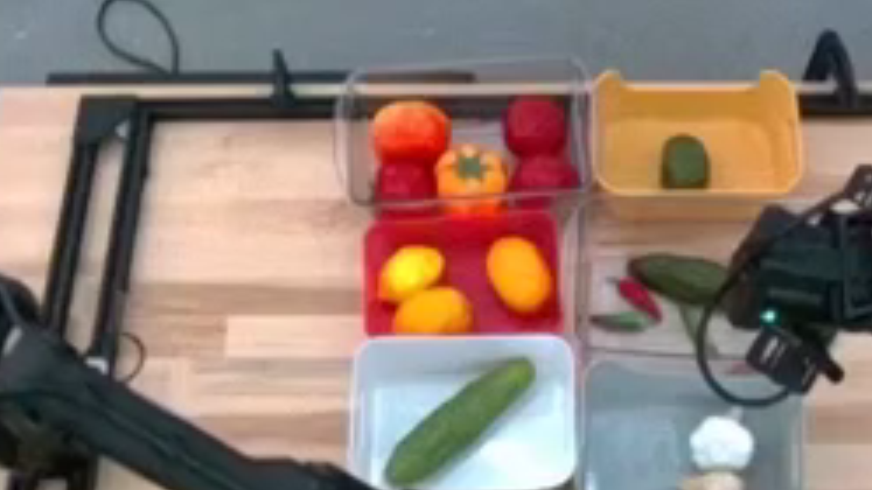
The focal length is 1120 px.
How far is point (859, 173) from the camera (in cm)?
85.3
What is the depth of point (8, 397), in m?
0.633
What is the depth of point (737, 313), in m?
0.761
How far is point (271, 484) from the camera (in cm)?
68.7
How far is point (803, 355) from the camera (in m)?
0.859
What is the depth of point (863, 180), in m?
0.850
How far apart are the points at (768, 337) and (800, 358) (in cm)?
2.9
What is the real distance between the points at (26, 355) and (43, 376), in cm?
1.7
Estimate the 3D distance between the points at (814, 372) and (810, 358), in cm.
1.1
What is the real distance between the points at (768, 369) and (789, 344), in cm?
2.5
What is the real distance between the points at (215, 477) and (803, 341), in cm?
44.9
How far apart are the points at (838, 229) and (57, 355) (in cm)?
49.6
